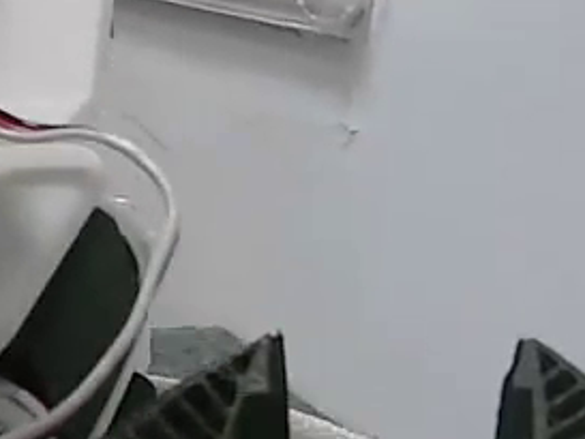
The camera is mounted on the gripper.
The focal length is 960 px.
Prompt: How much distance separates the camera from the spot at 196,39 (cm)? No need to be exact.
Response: The spot at 196,39 sits about 68 cm away.

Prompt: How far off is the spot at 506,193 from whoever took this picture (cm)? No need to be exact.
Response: Roughly 49 cm.

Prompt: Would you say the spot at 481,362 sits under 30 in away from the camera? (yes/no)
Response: yes

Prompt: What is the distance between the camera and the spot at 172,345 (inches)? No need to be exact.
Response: Roughly 25 in from the viewpoint.

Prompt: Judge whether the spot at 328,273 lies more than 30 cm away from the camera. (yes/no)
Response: yes

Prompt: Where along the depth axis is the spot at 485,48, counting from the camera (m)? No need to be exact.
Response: I'd estimate 0.49 m.

